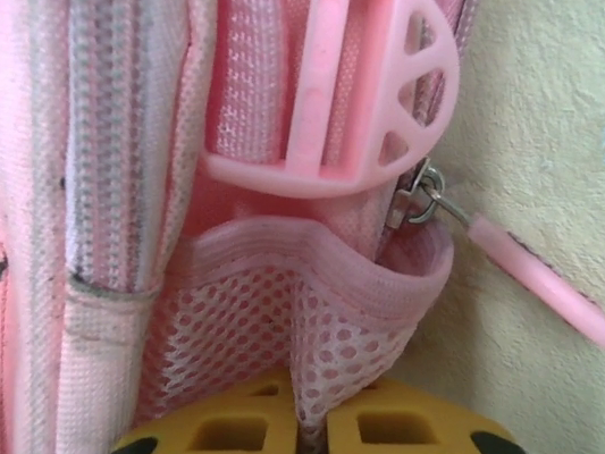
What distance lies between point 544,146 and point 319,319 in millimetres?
52

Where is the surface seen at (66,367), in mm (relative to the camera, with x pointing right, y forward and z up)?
(-33, 61, -19)

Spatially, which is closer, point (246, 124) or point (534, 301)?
point (246, 124)

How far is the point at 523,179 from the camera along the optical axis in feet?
0.27

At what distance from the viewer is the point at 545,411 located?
0.08 metres

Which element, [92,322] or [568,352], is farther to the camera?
[568,352]

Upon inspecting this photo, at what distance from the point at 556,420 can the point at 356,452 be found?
46 millimetres

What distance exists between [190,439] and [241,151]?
1.67 inches

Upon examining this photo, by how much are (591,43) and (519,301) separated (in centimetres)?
4.8

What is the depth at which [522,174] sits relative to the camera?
8.2 cm

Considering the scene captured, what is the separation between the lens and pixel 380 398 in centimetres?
7.4

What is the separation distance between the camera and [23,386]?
6.5cm

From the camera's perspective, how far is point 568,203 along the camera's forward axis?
7.8 cm

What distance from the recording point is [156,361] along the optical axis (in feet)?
0.23

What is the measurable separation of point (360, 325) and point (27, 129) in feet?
0.17

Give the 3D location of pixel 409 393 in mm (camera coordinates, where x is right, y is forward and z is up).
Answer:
(18, 76, -29)

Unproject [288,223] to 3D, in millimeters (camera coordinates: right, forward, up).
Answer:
(-2, 67, 1)

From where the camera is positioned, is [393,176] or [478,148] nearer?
[393,176]

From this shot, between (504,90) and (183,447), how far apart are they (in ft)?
0.27

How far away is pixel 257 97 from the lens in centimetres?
5.7

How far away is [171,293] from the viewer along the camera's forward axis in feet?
0.22
